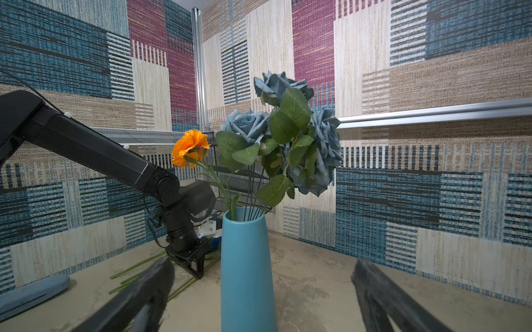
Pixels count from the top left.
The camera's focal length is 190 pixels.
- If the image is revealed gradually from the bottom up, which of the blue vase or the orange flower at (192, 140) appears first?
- the blue vase
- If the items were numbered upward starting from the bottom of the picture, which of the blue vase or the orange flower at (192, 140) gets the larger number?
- the orange flower
